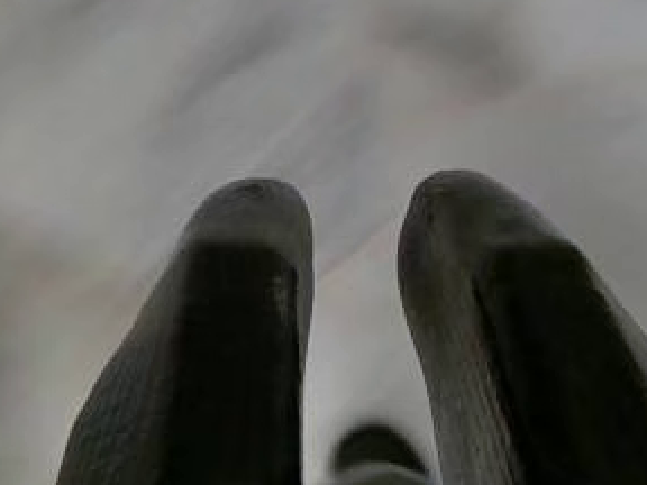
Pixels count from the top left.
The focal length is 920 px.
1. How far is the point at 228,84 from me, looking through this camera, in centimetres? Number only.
69.3
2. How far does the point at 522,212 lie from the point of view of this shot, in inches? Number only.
3.4
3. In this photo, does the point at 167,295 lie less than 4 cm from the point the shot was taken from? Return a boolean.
false
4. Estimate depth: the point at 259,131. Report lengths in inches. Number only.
26.9
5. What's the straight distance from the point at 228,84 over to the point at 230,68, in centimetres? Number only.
1.3
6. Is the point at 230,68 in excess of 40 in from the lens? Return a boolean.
false
